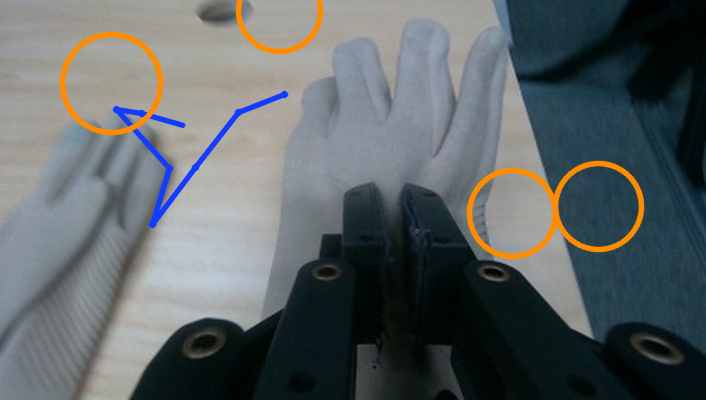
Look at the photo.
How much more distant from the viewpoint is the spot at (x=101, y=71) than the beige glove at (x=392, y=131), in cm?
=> 17.0 cm.
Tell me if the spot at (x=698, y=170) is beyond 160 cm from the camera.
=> No.
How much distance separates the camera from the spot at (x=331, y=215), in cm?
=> 12.4 cm.
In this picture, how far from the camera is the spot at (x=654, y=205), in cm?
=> 96.4 cm.
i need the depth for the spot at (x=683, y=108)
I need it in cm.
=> 115.4 cm.
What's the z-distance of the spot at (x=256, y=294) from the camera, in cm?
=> 18.3 cm.
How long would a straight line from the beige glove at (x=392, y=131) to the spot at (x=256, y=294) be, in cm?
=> 11.2 cm.
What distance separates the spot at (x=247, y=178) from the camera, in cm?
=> 22.5 cm.
